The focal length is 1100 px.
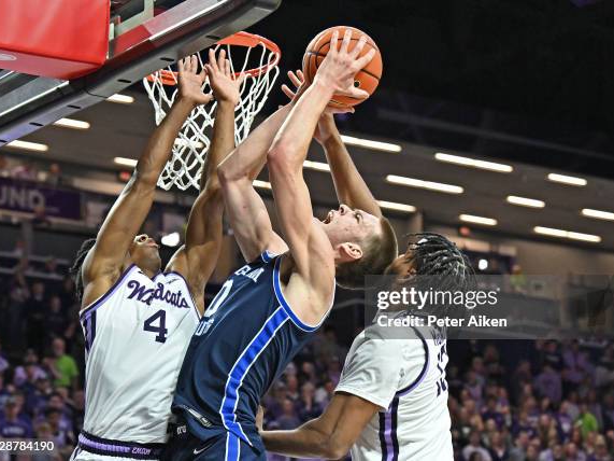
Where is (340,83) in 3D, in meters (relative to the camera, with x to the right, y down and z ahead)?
(0.12, -0.51, 3.87)

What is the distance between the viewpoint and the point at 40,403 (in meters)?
12.0

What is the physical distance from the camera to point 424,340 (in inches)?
166

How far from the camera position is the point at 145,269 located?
15.4 ft

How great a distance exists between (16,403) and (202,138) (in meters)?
6.76

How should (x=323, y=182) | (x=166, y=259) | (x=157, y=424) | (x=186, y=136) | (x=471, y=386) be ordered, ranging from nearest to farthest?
(x=157, y=424) < (x=186, y=136) < (x=166, y=259) < (x=471, y=386) < (x=323, y=182)

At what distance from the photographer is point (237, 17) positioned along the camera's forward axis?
153 inches

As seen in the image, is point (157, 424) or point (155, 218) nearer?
point (157, 424)

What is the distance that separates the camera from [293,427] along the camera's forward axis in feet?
41.5

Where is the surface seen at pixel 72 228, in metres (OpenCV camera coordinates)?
(-3.63, -0.02, 17.06)

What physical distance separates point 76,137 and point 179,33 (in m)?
15.2

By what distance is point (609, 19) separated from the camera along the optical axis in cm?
1577

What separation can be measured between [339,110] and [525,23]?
11.9 meters

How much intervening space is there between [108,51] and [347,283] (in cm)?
134

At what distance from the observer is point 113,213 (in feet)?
14.5

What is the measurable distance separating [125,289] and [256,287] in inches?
31.1

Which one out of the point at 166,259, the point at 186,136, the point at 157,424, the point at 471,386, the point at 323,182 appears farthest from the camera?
the point at 323,182

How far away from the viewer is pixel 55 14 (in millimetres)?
4374

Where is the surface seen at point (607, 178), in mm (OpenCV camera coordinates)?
(5196, -903, 19101)

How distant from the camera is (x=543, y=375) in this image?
16.6 meters

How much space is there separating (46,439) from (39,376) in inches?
73.0

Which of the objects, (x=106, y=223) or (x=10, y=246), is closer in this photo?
(x=106, y=223)

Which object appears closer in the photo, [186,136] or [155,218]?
[186,136]
